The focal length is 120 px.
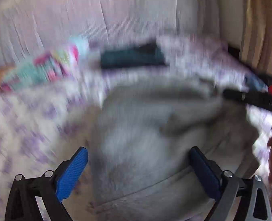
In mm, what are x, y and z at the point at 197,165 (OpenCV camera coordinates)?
(52, 47, 87)

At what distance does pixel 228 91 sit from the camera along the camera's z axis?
0.132 m

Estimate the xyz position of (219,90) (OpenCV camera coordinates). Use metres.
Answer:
(0.121, -0.030, 0.147)

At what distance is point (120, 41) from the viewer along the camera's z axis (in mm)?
666

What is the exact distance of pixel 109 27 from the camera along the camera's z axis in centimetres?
65.1

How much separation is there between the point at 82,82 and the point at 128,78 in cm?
15.0

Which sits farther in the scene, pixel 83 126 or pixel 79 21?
pixel 79 21

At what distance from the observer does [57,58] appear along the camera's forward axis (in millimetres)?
356

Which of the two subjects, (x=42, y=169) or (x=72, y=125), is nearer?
(x=42, y=169)

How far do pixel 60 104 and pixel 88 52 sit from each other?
1.790ft

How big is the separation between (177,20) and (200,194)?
90.0 cm

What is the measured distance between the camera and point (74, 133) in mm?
204

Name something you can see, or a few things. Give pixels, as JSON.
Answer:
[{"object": "curtain", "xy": [259, 22]}, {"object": "grey sweatpants", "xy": [149, 142]}]

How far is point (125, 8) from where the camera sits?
0.571m

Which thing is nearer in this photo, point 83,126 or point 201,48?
point 83,126

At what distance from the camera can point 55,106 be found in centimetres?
24.7

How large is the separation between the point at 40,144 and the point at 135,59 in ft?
1.352

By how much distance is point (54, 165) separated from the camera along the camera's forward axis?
14.2cm
